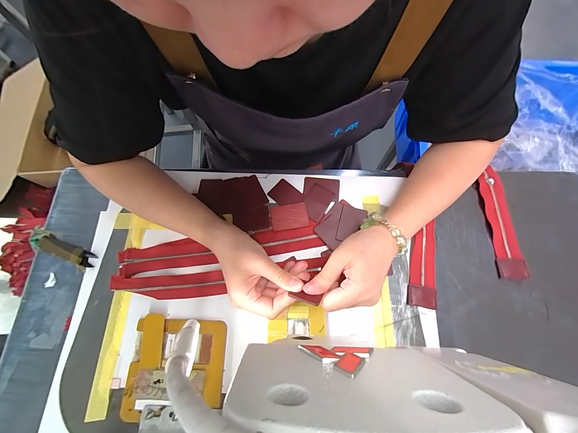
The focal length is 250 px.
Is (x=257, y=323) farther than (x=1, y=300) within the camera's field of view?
No

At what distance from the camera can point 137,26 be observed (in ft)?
0.63

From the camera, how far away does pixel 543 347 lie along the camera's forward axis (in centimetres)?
29.8

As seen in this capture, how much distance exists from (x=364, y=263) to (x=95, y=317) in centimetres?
34.8

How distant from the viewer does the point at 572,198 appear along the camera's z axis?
35.3 centimetres

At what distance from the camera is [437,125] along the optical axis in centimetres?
30.4

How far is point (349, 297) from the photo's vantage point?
0.817 feet

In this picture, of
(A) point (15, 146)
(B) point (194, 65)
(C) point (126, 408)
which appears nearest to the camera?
(B) point (194, 65)

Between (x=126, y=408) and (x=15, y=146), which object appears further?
(x=15, y=146)

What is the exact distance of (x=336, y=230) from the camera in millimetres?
344

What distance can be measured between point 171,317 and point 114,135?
0.23 meters

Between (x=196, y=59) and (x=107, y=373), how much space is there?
0.37 meters

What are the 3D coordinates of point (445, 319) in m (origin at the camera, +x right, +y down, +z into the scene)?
(0.194, 0.127, 0.311)

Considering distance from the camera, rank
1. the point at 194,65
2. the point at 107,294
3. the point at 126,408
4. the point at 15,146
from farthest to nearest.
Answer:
the point at 15,146 > the point at 107,294 > the point at 126,408 > the point at 194,65

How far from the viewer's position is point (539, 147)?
61.3 cm

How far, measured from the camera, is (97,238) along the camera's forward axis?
363mm

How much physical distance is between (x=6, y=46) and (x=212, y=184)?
2387mm

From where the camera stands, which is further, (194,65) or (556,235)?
(556,235)

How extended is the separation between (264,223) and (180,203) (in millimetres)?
113

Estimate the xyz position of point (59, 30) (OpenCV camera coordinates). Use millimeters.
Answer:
(-170, -138, 187)

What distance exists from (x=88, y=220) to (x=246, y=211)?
9.20 inches

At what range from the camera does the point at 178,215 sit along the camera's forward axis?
0.31 metres

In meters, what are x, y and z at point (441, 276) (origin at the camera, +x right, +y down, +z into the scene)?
(0.198, 0.078, 0.327)
